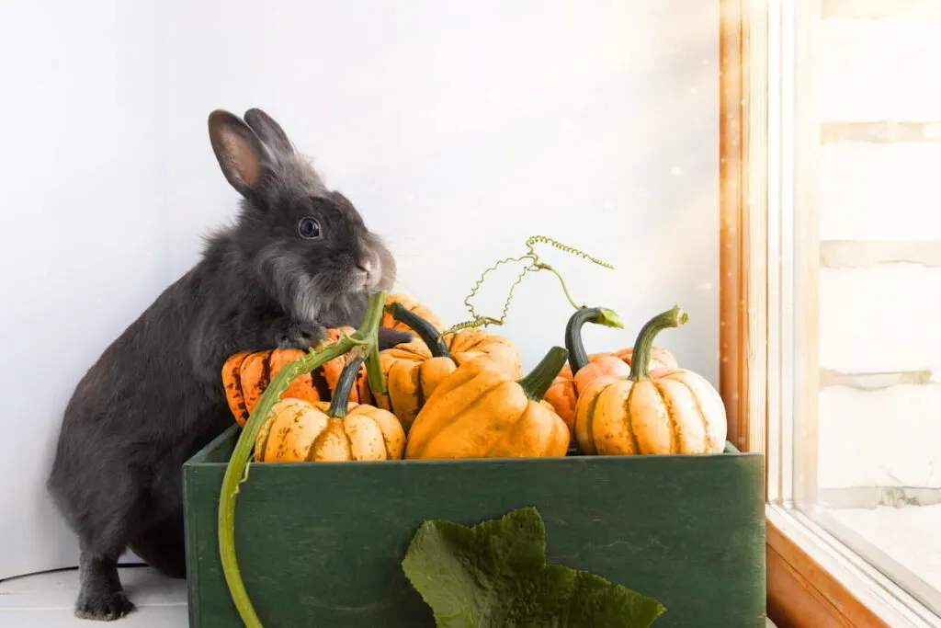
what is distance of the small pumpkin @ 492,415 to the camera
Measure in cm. Approximately 62.6cm
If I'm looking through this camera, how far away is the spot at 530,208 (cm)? Approximately 88.9cm
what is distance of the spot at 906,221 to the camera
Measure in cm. Approximately 64.9cm
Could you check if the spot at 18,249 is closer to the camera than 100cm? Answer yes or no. Yes
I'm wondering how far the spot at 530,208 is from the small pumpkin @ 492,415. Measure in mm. Approximately 309mm
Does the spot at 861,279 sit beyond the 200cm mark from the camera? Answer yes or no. No
